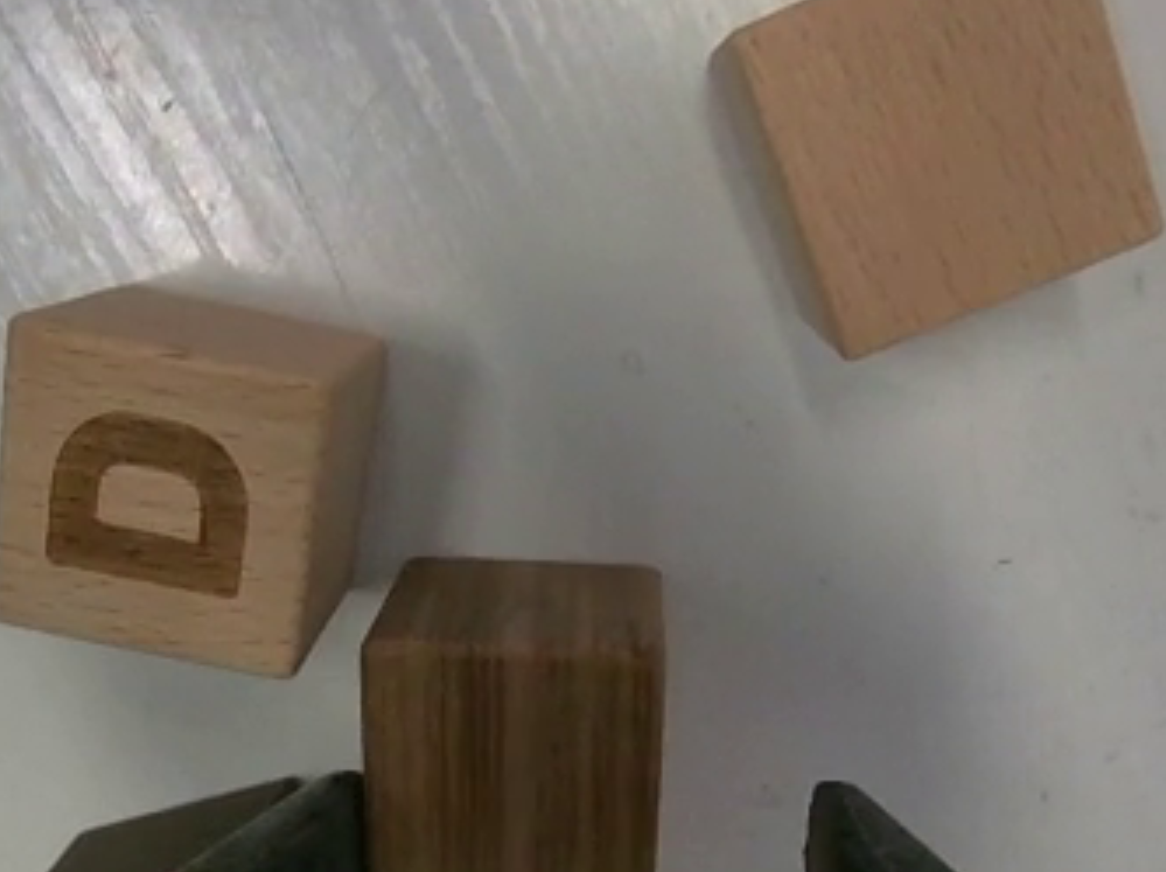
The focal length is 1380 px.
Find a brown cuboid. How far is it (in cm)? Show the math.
Position in the image: (516, 677)
Edge pixels: (372, 852), (653, 852)
Span in pixels = 653 - 372 = 281 px
Actual span ~ 2.8 cm
Distance = focal length * actual span / span in pixels = 1380 * 2.8 / 281 = 13.8 cm
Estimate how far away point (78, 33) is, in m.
0.14
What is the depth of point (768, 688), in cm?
16.5
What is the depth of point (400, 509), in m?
0.16
